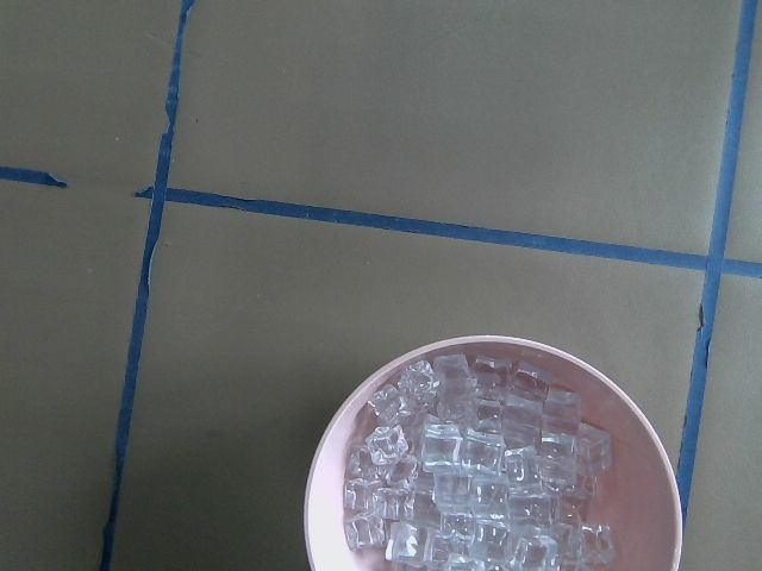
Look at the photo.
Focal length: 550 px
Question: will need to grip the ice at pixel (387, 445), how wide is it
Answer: About 2.3 centimeters

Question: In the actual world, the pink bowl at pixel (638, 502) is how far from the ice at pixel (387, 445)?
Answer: About 15.0 centimeters

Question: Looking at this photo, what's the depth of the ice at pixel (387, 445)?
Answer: About 34.6 centimeters

